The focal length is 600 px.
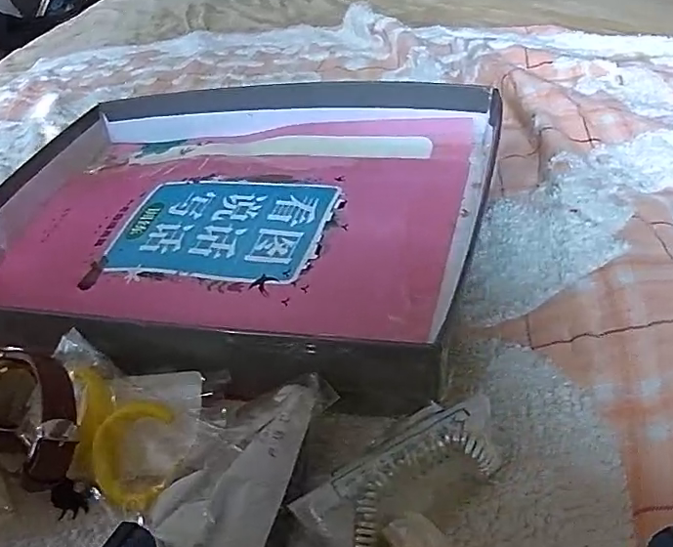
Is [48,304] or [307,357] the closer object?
[307,357]

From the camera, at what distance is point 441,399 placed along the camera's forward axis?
0.21 metres

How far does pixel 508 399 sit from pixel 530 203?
0.13 metres

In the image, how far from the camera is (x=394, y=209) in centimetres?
32.0

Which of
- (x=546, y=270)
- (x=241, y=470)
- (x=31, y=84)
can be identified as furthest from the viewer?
(x=31, y=84)

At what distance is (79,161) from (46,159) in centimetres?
3.3

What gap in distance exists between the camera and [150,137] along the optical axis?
443mm

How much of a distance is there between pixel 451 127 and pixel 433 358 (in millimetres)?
220

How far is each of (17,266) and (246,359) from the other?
21.3 centimetres

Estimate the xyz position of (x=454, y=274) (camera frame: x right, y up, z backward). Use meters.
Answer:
(0.054, 0.000, -0.273)

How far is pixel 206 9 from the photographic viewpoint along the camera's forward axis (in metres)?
0.85

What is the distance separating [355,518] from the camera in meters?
0.17

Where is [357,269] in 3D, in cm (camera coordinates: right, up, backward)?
(1.0, 0.2, -28.4)

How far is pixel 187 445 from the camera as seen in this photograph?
19.4 centimetres

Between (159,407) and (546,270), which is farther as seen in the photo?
(546,270)

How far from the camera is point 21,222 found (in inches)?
14.64

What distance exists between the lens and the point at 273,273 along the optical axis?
291 millimetres

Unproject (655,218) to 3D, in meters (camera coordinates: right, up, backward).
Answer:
(0.166, 0.034, -0.285)

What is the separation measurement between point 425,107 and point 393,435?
0.24 metres

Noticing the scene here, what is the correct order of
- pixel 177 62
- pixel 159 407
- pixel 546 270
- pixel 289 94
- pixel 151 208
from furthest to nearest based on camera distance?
pixel 177 62 > pixel 289 94 > pixel 151 208 > pixel 546 270 > pixel 159 407

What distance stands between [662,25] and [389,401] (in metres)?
0.65

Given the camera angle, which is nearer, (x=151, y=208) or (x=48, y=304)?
(x=48, y=304)

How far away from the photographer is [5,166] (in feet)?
1.56
